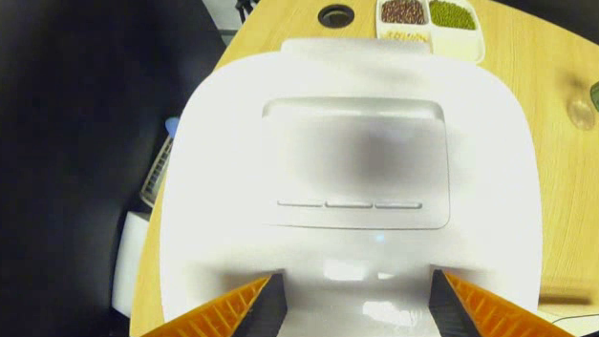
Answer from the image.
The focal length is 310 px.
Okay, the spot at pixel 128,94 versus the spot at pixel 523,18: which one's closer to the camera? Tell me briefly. The spot at pixel 523,18 is closest.
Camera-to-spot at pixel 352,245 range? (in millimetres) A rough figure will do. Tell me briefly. About 162 mm.
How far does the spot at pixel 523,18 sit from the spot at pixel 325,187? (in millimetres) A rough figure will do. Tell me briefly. Approximately 501 mm.
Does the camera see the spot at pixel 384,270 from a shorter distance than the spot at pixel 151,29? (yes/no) yes
